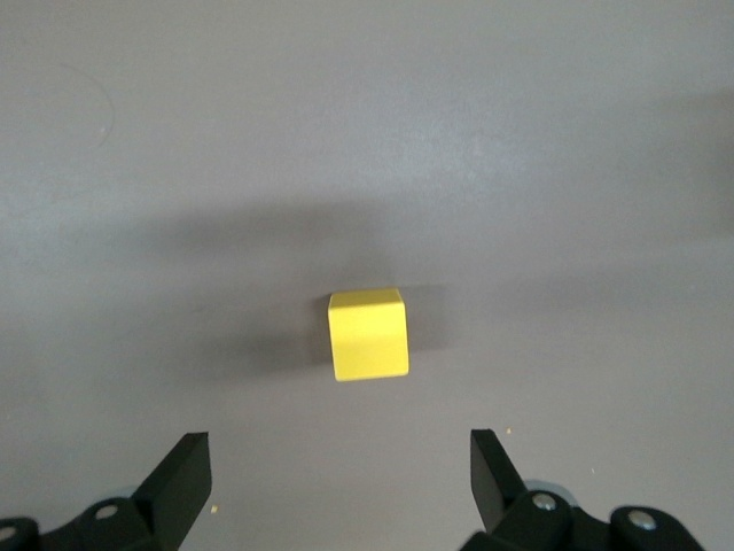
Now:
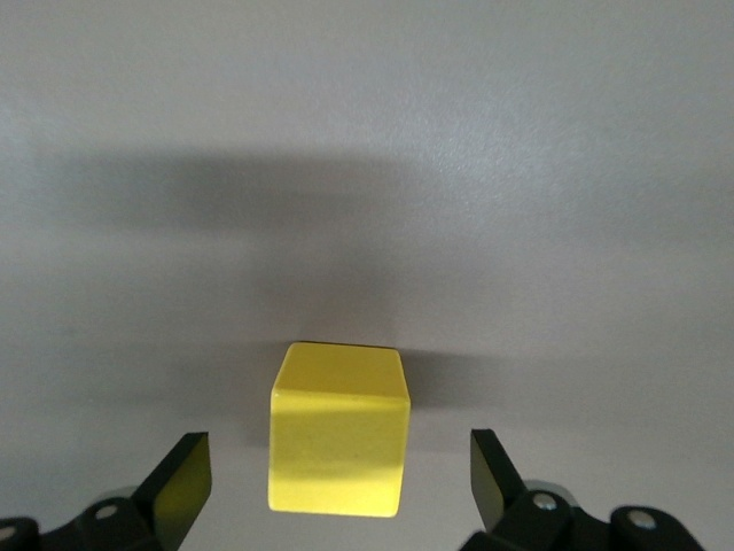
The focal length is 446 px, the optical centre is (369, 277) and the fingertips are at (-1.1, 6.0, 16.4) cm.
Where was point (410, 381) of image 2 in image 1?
[405, 301]
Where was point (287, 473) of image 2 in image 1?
[343, 355]
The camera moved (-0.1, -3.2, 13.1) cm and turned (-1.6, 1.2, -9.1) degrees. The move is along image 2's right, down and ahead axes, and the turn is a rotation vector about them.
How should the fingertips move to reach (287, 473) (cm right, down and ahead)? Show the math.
Same point in image 1: (343, 355)
Lens distortion: small
Without the rotation = (343, 355) rotated by (1.6, -1.2, 9.1) degrees = (323, 337)
Disparity in y = 337 - 473 = -136 px
Pixels from centre = 337 - 277 = 60 px
Depth = (focal length * move down - pixels from centre * move ahead) / disparity = (446 * (-3.2) - 60 * 13.1) / (-136) = (-1427.2 - 786) / (-136) = -2213.2 / (-136) = 16.3 cm
Right of the camera = (x - centre x) * depth / focal length = (287 - 369) * 16.3 / 446 = -3.0 cm
Down from the camera = (y - centre y) * depth / focal length = (473 - 277) * 16.3 / 446 = 7.2 cm
Offset = (right, down, depth) - fingertips = (-3.0, 7.2, 16.3) - (-1.1, 6.0, 16.4) = (-1.9, 1.2, -0.1) cm
Between the fingers? maybe
